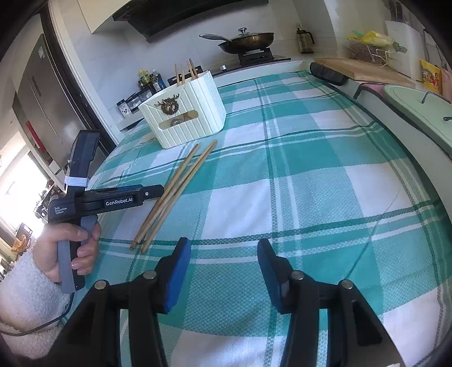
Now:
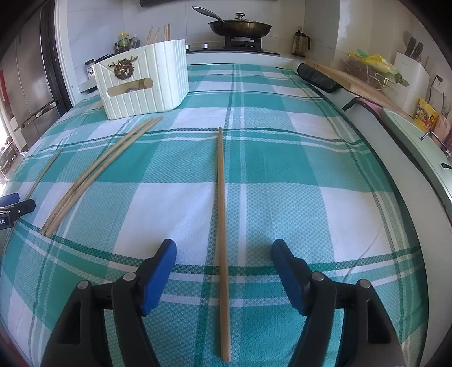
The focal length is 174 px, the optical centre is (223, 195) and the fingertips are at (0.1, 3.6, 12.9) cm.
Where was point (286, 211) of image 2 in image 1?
[322, 188]
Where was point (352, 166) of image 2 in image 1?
[369, 145]
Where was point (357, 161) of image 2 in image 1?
[373, 140]
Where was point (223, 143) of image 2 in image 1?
[267, 150]
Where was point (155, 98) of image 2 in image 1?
[202, 125]
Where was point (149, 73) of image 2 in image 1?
[193, 106]
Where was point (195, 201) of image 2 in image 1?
[257, 193]
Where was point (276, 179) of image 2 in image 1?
[311, 168]
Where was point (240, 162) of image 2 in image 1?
[283, 161]
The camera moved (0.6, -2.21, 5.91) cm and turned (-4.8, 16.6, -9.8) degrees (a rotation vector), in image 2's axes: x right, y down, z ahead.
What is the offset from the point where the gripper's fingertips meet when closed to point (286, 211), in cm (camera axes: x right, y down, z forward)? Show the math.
Match in image 1: (322, 188)
Lens distortion: large, but it mostly cancels out here
Without the rotation = (322, 188) rotated by (4.8, -16.6, 9.8) degrees = (265, 186)
Shift in y = 186 - 211 = -25 px
Pixels from centre = 186 - 195 = -9 px
Depth = (focal length * move down - pixels from centre * move ahead) / shift = (174 * (-2.21) - (-9) * 5.91) / (-25) = (-384.54 - (-53.19)) / (-25) = -331.35 / (-25) = 13.3 cm
Right of the camera ~ 5.1 cm
Down from the camera ~ 1.3 cm
Offset = (right, down, depth) - fingertips = (5.1, 1.3, 13.3) - (0.1, 3.6, 12.9) = (5.0, -2.3, 0.4) cm
Between the fingers? no
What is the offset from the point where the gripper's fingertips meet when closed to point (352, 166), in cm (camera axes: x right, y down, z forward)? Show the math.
Match in image 1: (369, 145)
Lens distortion: too large to triangulate
Estimated depth ~ 17.0 cm
Right of the camera ~ 16.1 cm
Down from the camera ~ -3.6 cm
Offset = (right, down, depth) - fingertips = (16.1, -3.6, 17.0) - (0.1, 3.6, 12.9) = (16.0, -7.2, 4.1) cm
Between the fingers? no
